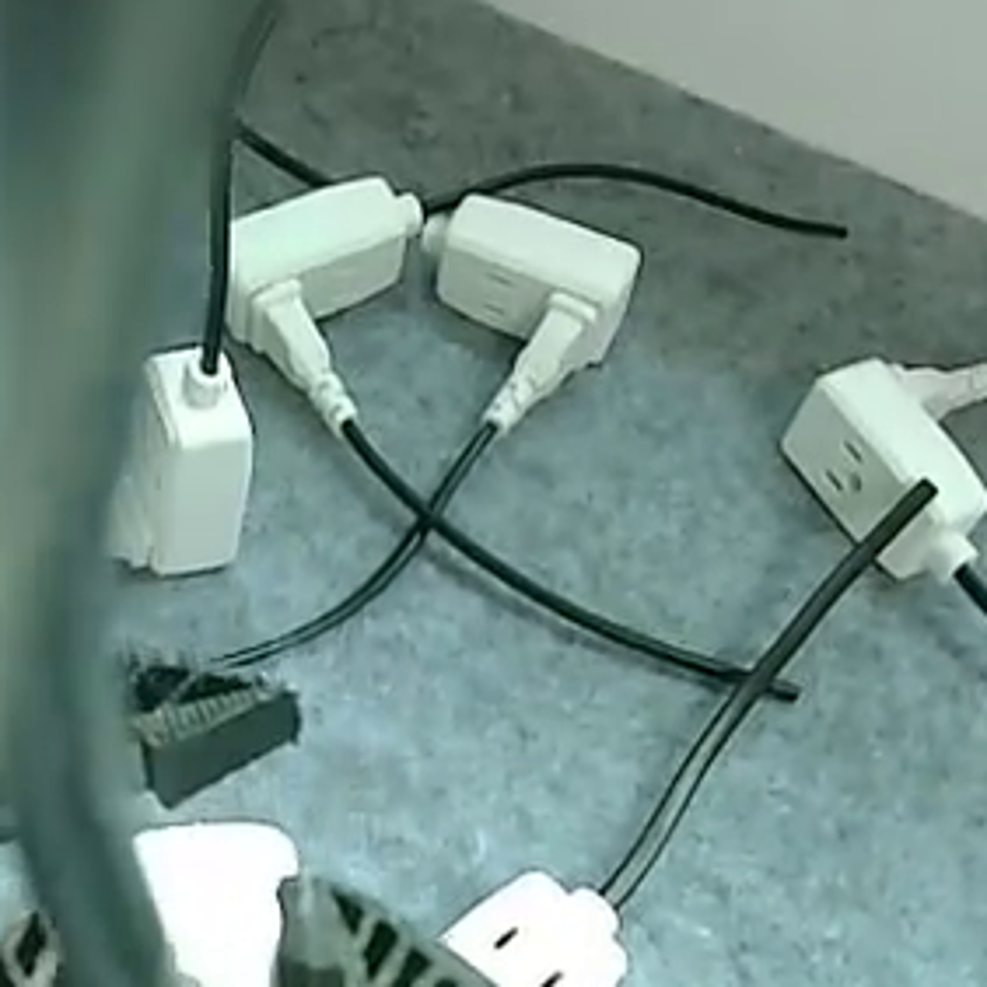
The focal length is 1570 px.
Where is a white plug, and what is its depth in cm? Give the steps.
Pixel: (866, 435)
Endpoints: (830, 371), (969, 538)
Apparent size = sqrt((969 - 830)**2 + (538 - 371)**2) = 217 px
Physical size ~ 5.3 cm
Depth = focal length * physical size / apparent size = 1570 * 5.3 / 217 = 38.3 cm
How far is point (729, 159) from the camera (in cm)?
48.1
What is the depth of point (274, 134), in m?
0.46
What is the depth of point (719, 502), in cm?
41.1
